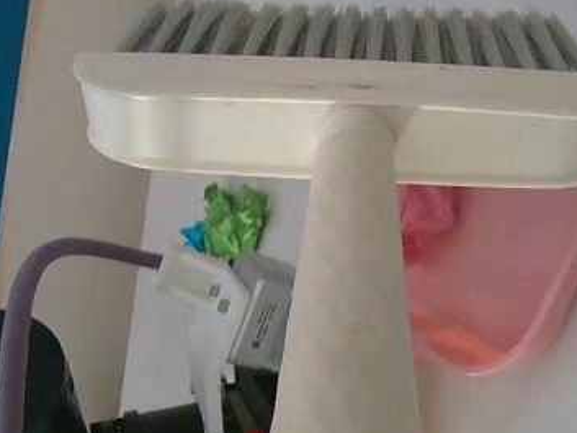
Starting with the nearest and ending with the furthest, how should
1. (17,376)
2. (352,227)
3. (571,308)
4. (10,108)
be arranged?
(352,227) < (17,376) < (571,308) < (10,108)

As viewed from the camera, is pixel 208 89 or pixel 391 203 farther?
pixel 208 89

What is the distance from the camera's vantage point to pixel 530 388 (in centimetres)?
27.6

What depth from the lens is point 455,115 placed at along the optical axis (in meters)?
0.162

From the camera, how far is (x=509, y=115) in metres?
0.160

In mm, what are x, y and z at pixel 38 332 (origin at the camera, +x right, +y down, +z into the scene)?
(-85, 40, 223)

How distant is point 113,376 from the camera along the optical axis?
73.2 cm

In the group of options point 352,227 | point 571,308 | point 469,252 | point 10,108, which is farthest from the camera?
point 10,108

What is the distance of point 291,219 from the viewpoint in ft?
1.502

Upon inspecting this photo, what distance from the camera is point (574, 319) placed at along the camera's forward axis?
0.264 metres

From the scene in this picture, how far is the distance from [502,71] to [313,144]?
5.4cm

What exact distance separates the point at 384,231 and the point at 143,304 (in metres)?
0.568

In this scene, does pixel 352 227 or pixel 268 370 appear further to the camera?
pixel 268 370

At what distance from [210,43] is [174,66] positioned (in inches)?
1.38

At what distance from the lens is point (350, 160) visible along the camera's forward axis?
0.145 m

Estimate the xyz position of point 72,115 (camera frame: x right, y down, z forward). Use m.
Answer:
(-0.229, -0.107, 0.714)

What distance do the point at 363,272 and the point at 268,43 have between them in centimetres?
11.5

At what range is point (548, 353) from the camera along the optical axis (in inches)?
10.67

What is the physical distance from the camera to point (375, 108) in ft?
0.537

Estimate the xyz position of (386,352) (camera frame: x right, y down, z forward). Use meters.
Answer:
(0.015, 0.021, 0.098)

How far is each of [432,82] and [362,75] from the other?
0.018m

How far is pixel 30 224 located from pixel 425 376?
0.501 metres

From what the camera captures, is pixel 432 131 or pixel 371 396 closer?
pixel 371 396
